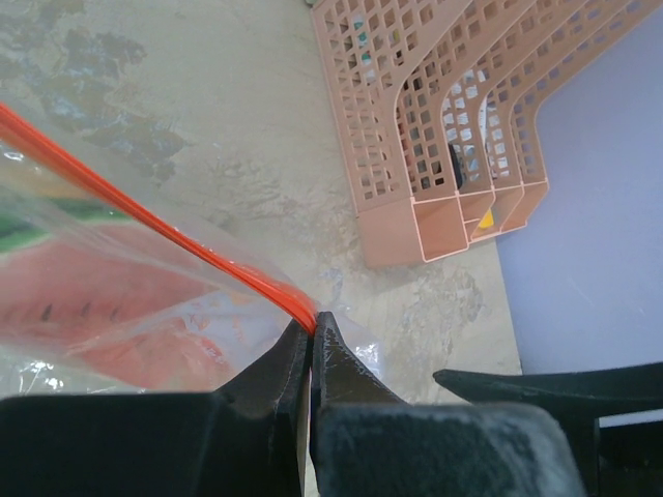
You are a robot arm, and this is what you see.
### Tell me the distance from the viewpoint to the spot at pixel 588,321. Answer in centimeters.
around 62.3 centimeters

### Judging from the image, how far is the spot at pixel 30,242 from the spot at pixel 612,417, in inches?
around 15.7 inches

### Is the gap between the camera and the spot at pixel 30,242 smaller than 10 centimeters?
nope

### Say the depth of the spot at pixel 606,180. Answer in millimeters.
around 573 millimeters

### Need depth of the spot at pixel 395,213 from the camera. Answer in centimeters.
around 43.2 centimeters

